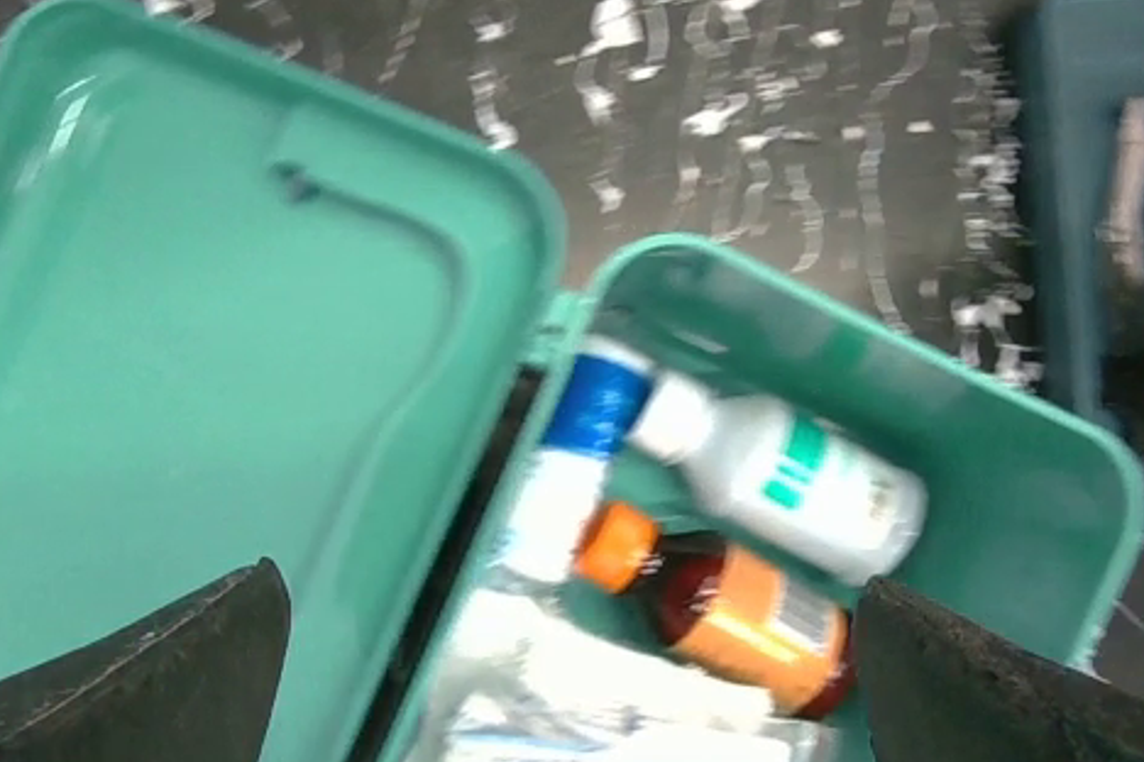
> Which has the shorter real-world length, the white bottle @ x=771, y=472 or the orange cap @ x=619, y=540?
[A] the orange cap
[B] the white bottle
[A] the orange cap
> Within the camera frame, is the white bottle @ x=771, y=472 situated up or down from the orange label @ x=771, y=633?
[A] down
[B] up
[B] up
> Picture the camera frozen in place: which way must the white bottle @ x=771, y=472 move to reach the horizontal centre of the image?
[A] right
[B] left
[B] left
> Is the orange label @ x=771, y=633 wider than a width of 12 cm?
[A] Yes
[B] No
[B] No
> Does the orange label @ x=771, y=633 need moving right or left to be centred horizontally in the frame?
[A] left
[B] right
[A] left
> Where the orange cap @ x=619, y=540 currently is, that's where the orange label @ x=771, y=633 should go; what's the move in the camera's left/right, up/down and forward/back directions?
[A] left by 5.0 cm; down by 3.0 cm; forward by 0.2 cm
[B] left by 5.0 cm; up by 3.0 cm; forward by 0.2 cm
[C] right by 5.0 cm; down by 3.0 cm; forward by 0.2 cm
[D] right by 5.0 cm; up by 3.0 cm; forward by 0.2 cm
[B] left by 5.0 cm; up by 3.0 cm; forward by 0.2 cm
